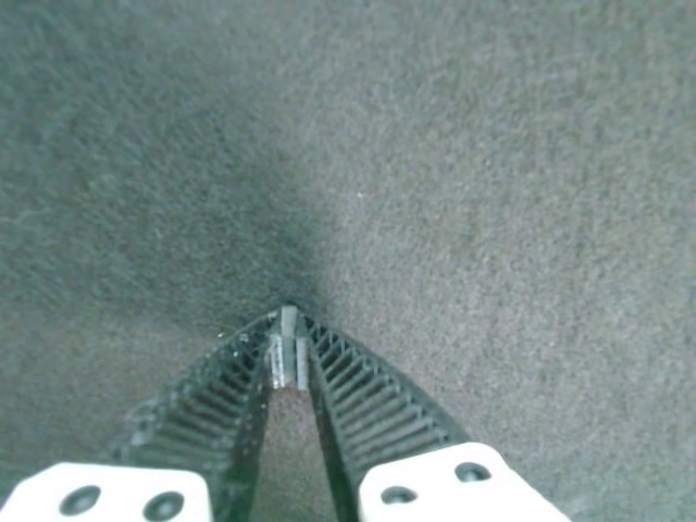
- Give the depth of the black table at column 457, row 163 relative to the camera. (in m) Digits only.
= 0.131
- Give the depth of the point at column 607, row 439 relative to the camera. (in m) Digits only.
= 0.166
- Give the depth of the point at column 322, row 282 relative to the camera. (in m) Digits only.
= 0.139
- Give the depth of the point at column 541, row 102 relative to the camera. (in m) Digits only.
= 0.128
- Give the depth of the point at column 552, row 445 relative to the camera. (in m) Digits only.
= 0.165
- Give the depth of the point at column 70, row 499 relative to the camera. (in m) Digits only.
= 0.067
- How far is it from the black table at column 457, row 163 over to the point at column 70, row 499? (in m) Digits only.
= 0.110
- Note to self: check how much farther the point at column 592, row 347 is from the camera than the point at column 103, row 317. (in m) Digits only.
= 0.021
